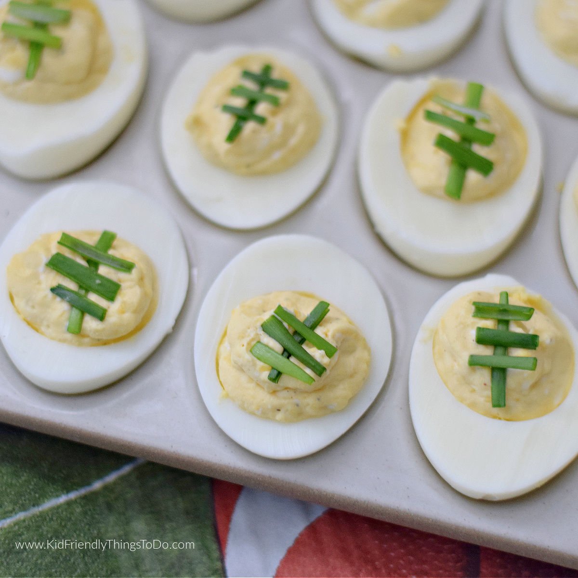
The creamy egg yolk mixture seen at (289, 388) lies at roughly 20 centimetres from the camera.
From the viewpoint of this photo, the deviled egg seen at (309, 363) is 19 centimetres away.
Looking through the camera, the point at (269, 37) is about 24 centimetres away.
